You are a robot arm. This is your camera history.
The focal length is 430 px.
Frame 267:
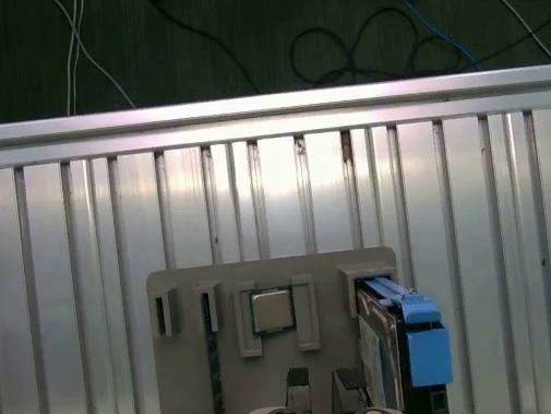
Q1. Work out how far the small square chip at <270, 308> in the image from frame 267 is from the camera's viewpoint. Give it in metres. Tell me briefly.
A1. About 0.347 m.

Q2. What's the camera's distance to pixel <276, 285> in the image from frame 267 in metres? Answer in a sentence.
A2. I'd say 0.355 m.

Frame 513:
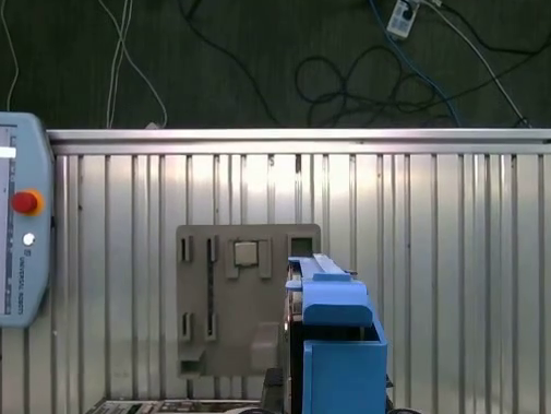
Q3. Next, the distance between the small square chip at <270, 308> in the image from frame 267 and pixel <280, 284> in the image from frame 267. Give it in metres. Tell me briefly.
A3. About 0.021 m, straight-line.

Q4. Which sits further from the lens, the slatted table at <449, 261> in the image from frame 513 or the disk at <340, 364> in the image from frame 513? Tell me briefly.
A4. The slatted table.

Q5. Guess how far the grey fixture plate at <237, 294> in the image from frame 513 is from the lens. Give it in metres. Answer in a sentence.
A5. The depth is 0.623 m.

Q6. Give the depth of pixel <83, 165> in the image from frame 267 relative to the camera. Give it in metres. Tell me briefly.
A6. Depth: 0.375 m.

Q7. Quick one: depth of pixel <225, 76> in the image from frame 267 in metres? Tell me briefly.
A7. Depth: 1.233 m.

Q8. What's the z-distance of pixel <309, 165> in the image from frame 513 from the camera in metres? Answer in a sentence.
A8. Its depth is about 0.638 m.

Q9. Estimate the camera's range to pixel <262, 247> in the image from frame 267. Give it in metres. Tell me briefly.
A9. Roughly 0.370 m from the viewpoint.

